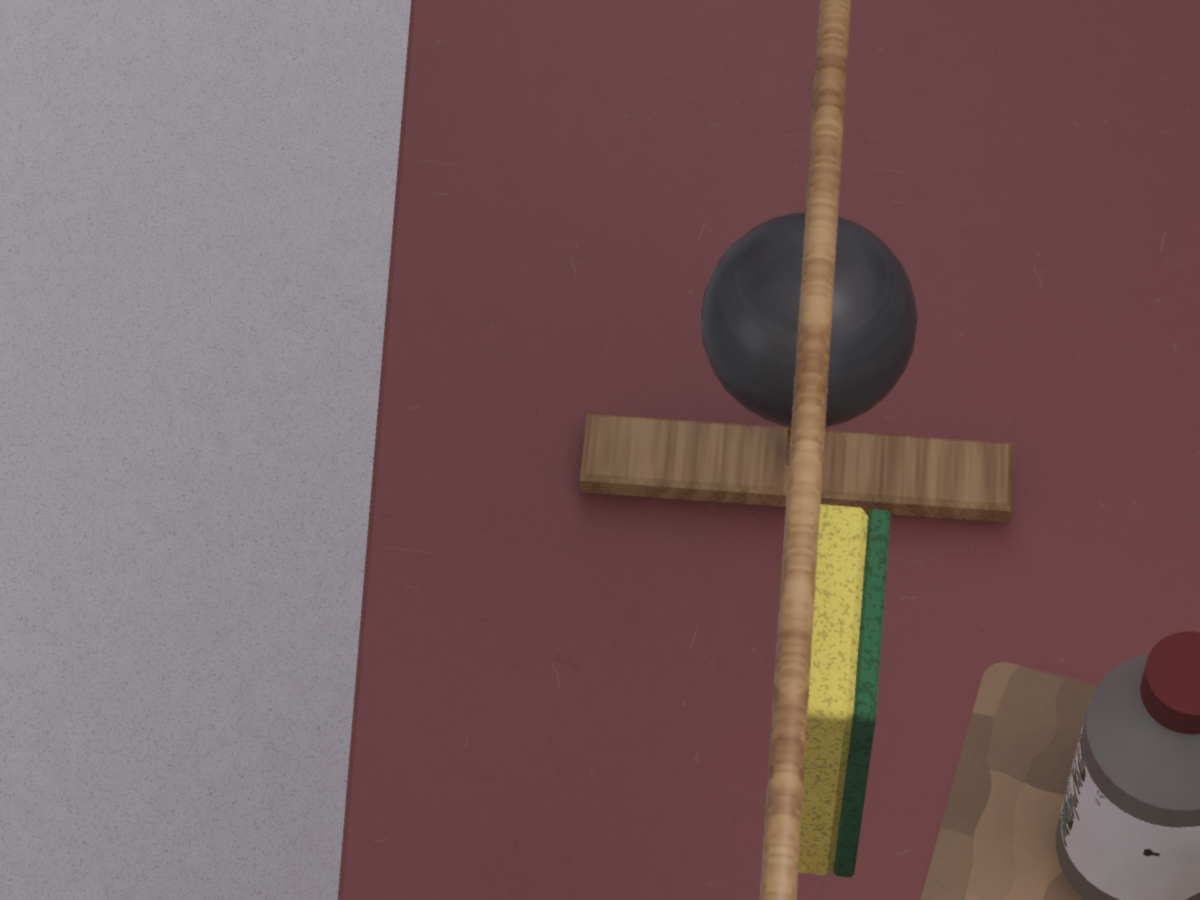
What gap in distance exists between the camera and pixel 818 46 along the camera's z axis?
3.025 feet

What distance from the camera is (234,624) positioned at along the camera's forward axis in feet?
6.633

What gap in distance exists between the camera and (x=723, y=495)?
1.158m

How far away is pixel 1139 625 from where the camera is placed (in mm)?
1135

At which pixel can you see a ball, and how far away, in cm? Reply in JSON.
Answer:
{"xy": [769, 318], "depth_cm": 93.3}

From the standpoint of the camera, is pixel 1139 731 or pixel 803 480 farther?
pixel 1139 731

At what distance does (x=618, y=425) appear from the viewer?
1.169 m

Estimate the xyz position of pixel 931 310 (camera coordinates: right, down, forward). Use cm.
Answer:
(12.9, -5.4, 121.3)

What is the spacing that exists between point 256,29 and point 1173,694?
1.440 m

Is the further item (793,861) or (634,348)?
(634,348)

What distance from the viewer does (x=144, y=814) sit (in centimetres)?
194.8

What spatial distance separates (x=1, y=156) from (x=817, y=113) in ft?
4.655

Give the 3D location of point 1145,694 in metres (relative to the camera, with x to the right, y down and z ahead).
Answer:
(0.172, 0.077, 0.985)

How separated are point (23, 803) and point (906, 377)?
929 millimetres

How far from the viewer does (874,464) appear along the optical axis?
115.9cm

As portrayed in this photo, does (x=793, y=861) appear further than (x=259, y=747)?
No

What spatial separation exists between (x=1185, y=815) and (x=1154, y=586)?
0.523ft

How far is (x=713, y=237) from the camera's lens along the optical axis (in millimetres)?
1233
